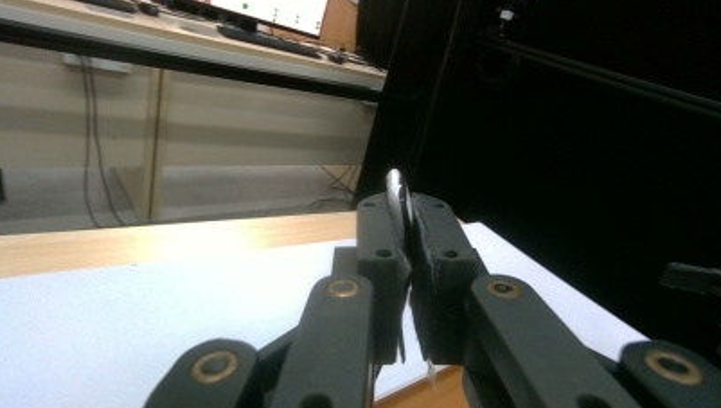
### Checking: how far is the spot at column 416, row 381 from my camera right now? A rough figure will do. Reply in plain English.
The depth is 349 millimetres.

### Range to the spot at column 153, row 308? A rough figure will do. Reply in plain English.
346 millimetres.

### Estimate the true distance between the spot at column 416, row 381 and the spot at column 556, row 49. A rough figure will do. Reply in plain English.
Close to 1256 millimetres.

